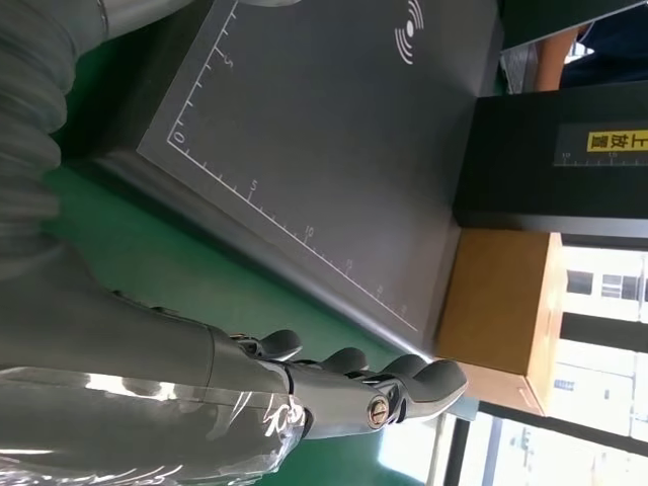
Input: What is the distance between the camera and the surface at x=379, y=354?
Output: About 41.7 cm from the camera.
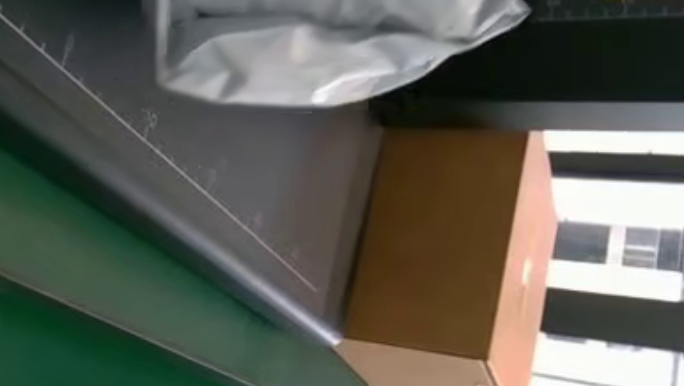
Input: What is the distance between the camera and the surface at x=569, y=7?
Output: About 49.1 cm from the camera.
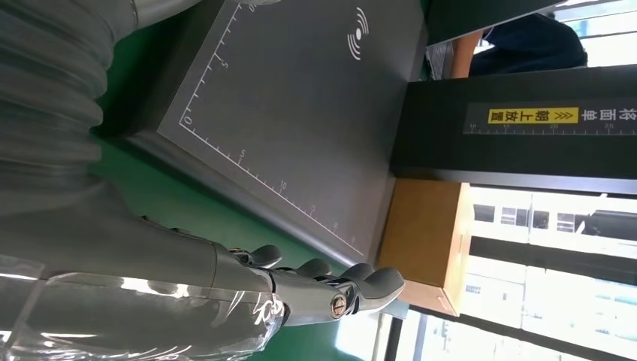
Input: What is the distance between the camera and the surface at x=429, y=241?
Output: About 46.3 cm from the camera.
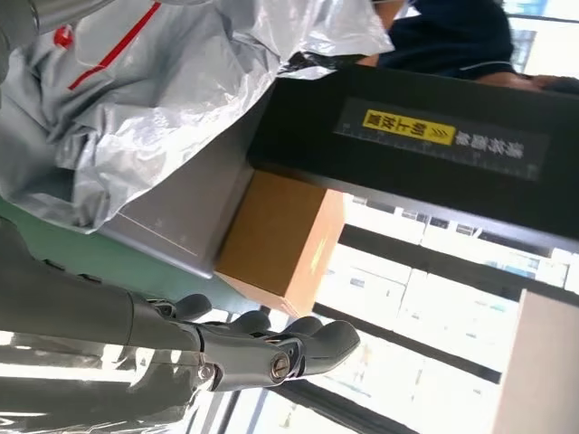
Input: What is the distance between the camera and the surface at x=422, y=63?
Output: About 109.3 cm from the camera.
